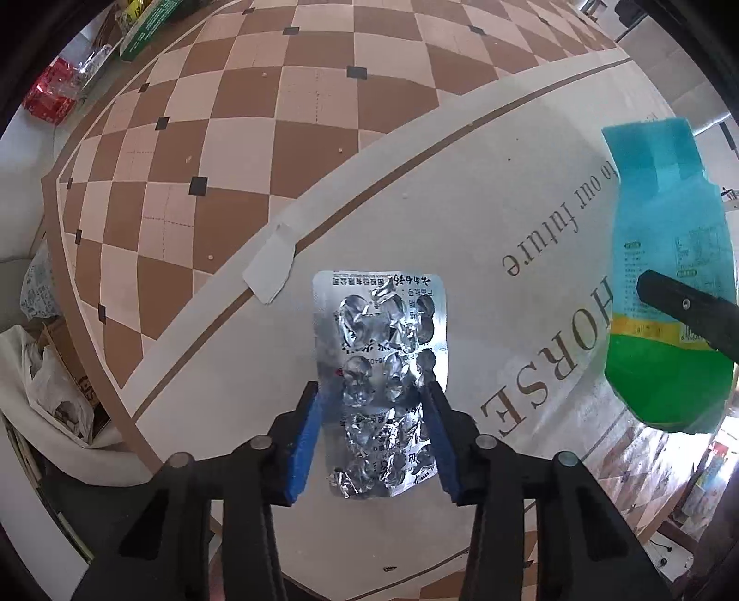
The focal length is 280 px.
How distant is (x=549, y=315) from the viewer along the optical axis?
13.2 cm

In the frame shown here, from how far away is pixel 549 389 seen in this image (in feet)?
0.44

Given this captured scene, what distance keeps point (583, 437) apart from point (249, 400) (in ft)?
0.68

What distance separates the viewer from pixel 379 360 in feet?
0.38

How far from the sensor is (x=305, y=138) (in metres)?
0.12

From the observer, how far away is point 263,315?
12.9 cm

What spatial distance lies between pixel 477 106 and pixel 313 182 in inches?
4.18

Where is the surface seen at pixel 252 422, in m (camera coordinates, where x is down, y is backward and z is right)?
(0.057, -0.131, -0.064)

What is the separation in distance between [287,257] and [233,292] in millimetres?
33

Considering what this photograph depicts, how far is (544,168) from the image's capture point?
0.417 ft

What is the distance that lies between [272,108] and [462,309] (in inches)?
6.00

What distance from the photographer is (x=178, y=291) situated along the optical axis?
0.13 metres

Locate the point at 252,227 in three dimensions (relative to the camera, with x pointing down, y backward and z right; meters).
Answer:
(-0.042, -0.127, -0.060)

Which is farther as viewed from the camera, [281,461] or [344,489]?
[344,489]

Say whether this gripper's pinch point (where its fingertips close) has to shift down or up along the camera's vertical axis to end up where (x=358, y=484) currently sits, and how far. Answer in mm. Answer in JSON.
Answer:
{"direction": "down", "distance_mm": 47}

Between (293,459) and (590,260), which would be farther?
(590,260)

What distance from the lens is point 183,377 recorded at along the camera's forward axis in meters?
0.13

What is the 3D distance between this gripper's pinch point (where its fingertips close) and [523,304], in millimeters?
87

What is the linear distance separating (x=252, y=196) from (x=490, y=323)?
0.446ft

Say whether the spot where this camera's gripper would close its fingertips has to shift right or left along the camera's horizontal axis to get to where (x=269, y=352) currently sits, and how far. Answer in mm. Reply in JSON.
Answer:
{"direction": "left", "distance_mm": 50}

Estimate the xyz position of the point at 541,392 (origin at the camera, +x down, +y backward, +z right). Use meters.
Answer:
(0.044, -0.134, 0.094)

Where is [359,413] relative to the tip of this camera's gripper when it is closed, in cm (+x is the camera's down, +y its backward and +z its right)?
(0.9, 1.2, -0.6)

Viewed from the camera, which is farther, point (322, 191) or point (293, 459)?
point (322, 191)

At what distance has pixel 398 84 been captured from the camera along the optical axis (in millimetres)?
122

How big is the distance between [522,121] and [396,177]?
9.4 cm
